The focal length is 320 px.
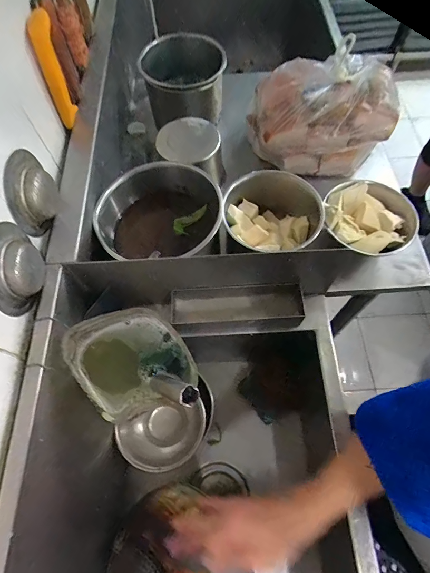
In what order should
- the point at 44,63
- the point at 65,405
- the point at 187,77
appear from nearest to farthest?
the point at 44,63 < the point at 65,405 < the point at 187,77

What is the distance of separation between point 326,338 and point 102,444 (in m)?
0.403

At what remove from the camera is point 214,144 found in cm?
59.3

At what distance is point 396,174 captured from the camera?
6.819 ft

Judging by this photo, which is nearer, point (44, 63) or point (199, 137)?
point (44, 63)

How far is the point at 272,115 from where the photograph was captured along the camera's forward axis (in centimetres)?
57.8

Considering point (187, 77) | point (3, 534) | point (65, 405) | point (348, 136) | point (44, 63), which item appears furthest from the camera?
point (187, 77)

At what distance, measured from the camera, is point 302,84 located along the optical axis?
1.748ft

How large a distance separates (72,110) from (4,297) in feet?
1.097

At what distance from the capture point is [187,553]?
0.377 metres

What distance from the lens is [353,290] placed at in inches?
22.03

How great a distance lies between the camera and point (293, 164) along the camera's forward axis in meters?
0.649

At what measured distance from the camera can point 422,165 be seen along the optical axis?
161.9 cm

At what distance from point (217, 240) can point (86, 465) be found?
42.3cm

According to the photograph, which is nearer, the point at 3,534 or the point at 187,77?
the point at 3,534

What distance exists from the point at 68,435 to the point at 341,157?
0.697 meters

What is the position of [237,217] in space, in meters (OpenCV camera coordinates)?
(0.038, -0.115, 0.537)

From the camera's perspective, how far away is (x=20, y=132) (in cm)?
41.5

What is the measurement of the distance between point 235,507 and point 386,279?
0.425 meters

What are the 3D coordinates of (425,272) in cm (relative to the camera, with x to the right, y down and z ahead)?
(37.0, -2.5, 57.0)

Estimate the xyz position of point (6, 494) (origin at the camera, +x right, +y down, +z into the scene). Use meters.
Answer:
(-0.205, 0.204, 0.319)

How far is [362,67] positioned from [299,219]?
283 mm

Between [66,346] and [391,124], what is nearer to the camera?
[66,346]
